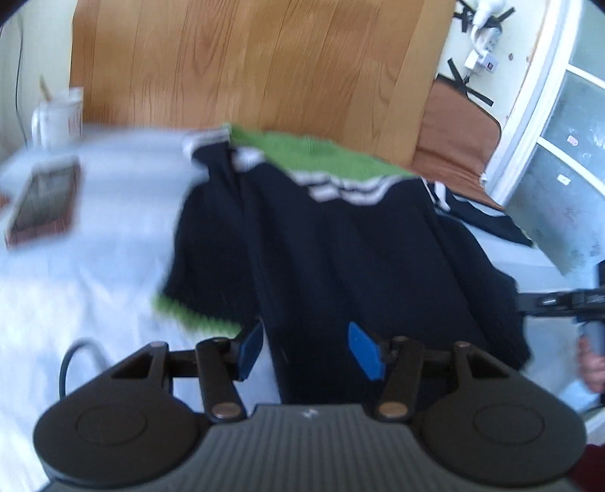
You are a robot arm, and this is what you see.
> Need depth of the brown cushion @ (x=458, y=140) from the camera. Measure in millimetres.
624 mm
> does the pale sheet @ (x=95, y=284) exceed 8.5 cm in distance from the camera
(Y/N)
Y
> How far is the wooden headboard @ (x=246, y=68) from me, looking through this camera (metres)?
0.424 m
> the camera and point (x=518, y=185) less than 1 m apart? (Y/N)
Y
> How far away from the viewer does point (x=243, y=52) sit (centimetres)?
40.0 cm
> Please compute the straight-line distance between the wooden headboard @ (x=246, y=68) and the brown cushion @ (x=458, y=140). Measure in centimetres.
54.7 cm
